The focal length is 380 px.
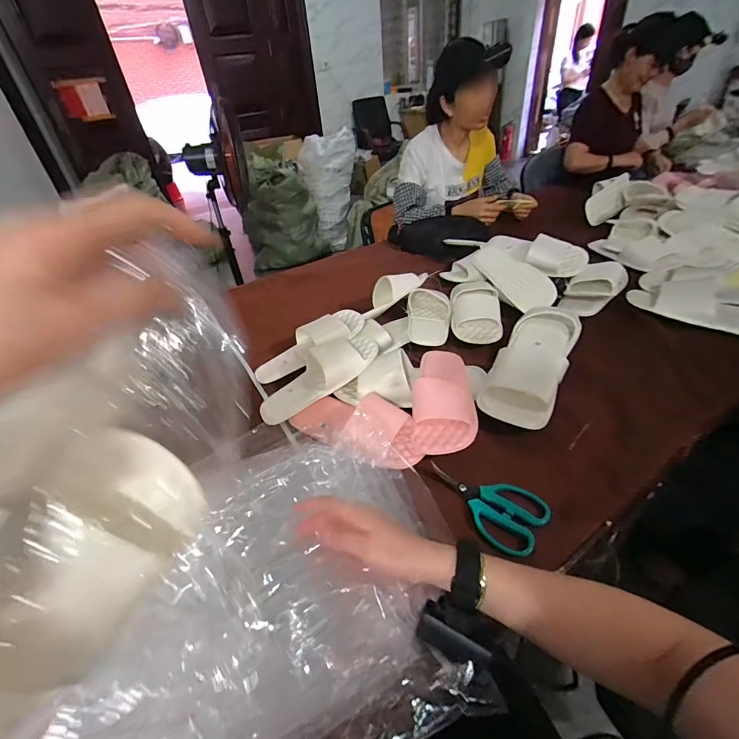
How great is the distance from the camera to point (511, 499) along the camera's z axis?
0.492 metres

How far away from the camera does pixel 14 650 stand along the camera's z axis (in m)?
0.184

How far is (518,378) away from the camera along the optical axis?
0.623 metres

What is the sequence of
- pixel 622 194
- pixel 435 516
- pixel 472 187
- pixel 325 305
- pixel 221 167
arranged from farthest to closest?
pixel 221 167, pixel 472 187, pixel 622 194, pixel 325 305, pixel 435 516

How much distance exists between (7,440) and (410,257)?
0.967 m

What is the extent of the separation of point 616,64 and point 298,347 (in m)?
2.258

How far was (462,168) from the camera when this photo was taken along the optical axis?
4.385 feet

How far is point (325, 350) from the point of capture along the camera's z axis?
0.658m

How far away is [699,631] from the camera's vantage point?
0.325 metres

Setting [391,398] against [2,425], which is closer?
[2,425]

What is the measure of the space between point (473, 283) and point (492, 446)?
0.468 metres

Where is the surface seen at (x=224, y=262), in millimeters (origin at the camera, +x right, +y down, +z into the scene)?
(-913, -673, 2363)

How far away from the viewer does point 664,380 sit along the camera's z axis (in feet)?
2.421

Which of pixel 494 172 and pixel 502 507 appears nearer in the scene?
pixel 502 507

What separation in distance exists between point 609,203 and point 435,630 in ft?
4.395

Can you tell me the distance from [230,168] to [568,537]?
2.051m

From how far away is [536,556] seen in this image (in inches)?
19.82

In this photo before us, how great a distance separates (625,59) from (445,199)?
4.315 ft

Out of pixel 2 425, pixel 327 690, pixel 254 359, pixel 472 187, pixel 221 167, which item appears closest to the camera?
pixel 2 425

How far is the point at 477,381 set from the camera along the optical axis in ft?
2.176

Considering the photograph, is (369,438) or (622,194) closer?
(369,438)

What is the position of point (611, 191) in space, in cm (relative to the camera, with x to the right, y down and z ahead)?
(76.2, -56.2, 119.9)

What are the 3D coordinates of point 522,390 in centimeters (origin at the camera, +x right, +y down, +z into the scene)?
(24.1, 3.3, 60.3)
